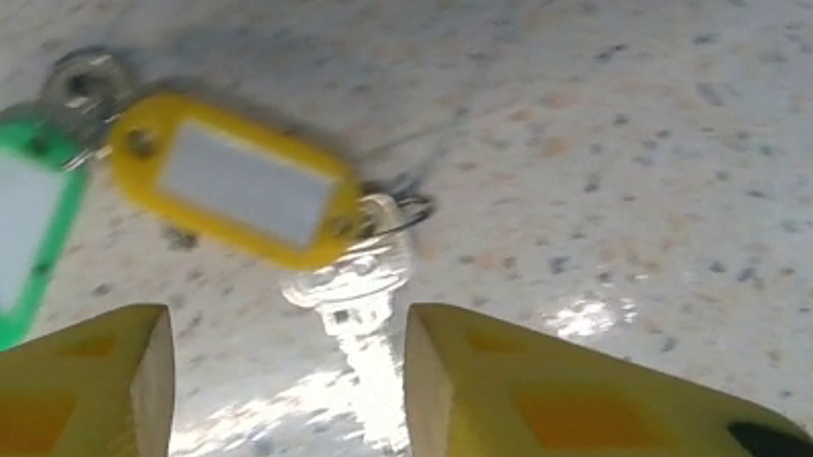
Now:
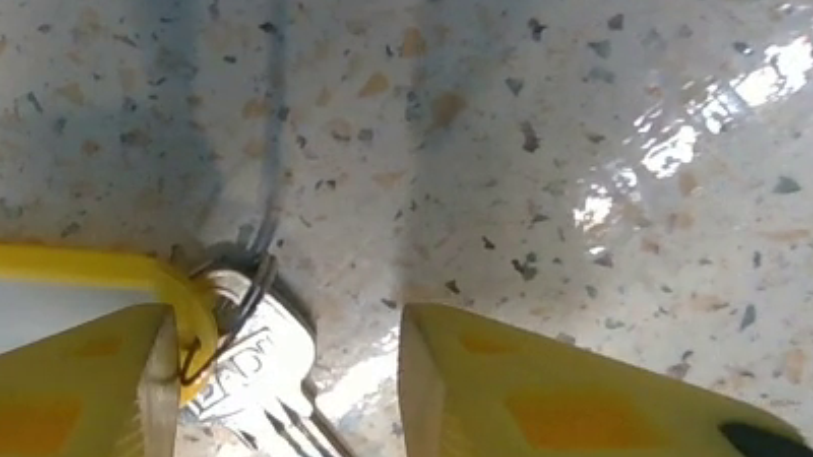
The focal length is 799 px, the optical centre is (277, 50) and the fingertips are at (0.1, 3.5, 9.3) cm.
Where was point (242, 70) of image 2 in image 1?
[451, 75]
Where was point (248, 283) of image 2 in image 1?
[387, 211]
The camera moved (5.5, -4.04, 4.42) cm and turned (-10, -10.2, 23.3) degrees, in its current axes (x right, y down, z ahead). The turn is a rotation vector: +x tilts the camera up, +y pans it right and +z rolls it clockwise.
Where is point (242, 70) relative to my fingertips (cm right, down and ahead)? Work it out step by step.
Match in image 1: (451, 75)
Lens distortion: small
Corrected for the turn = (451, 75) rotated by (10, 10.2, -23.3) degrees = (575, -171)
Disparity in x = 575 - 242 = 333 px
Pixels from centre = 575 - 277 = 298 px
Depth = (focal length * move right - pixels from centre * move ahead) / disparity = (799 * 5.5 - 298 * 4.42) / 333 = (4394.5 - 1317.16) / 333 = 3077.34 / 333 = 9.2 cm
Right of the camera = (x - centre x) * depth / focal length = (242 - 277) * 9.2 / 799 = -0.4 cm
Down from the camera = (y - centre y) * depth / focal length = (70 - 50) * 9.2 / 799 = 0.2 cm
Offset = (right, down, depth) - fingertips = (-0.4, 0.2, 9.2) - (0.1, 3.5, 9.3) = (-0.5, -3.3, -0.1) cm
Between the fingers? no
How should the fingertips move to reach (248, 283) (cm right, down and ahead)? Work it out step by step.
Match in image 1: (387, 211)
Lens distortion: small
Corrected for the turn = (387, 211) rotated by (10, 10.2, -23.3) degrees = (560, -10)
Disparity in x = 560 - 248 = 312 px
Pixels from centre = 560 - 277 = 283 px
Depth = (focal length * move right - pixels from centre * move ahead) / disparity = (799 * 5.5 - 283 * 4.42) / 312 = (4394.5 - 1250.86) / 312 = 3143.64 / 312 = 10.1 cm
Right of the camera = (x - centre x) * depth / focal length = (248 - 277) * 10.1 / 799 = -0.4 cm
Down from the camera = (y - centre y) * depth / focal length = (283 - 50) * 10.1 / 799 = 2.9 cm
Offset = (right, down, depth) - fingertips = (-0.4, 2.9, 10.1) - (0.1, 3.5, 9.3) = (-0.5, -0.6, 0.8) cm
Between the fingers? maybe
